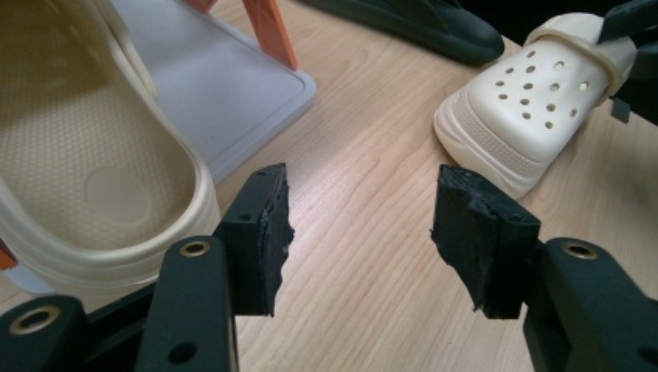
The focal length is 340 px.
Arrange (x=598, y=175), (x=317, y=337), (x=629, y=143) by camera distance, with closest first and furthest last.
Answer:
(x=317, y=337) < (x=598, y=175) < (x=629, y=143)

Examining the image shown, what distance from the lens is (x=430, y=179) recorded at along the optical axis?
280 millimetres

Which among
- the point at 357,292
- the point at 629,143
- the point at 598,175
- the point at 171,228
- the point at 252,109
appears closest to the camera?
the point at 171,228

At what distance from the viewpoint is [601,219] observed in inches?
11.85

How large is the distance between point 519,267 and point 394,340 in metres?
0.144

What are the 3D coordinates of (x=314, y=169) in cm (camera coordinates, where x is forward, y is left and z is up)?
(25.7, 1.1, 1.3)

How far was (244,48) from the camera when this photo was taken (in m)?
0.299

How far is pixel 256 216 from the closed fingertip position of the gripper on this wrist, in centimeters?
4.3

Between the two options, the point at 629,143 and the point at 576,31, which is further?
the point at 629,143

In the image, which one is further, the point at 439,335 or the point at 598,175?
the point at 598,175

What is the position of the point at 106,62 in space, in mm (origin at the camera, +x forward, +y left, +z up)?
(186, 124, 69)

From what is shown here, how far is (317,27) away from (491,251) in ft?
1.156

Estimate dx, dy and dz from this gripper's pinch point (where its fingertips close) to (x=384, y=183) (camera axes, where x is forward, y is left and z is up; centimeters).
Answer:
(15.4, -3.3, 0.4)

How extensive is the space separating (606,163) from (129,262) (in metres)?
0.433

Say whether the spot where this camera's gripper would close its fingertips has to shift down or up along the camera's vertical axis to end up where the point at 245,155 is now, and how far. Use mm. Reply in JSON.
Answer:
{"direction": "up", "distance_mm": 24}

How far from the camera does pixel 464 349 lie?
0.206 metres

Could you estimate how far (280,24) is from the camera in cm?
27.6

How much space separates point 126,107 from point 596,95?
0.344 meters

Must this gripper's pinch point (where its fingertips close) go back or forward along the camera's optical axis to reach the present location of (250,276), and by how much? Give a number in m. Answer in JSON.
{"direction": "back", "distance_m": 0.033}

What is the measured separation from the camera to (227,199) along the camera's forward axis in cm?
22.7

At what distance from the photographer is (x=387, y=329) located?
20.2 centimetres

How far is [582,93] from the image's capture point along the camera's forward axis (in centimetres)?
26.8

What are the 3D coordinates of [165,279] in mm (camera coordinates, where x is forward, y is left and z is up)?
(63, 31, -18)

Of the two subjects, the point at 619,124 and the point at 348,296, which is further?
the point at 619,124

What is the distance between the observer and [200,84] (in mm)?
265

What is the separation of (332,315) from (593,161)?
32.6 cm
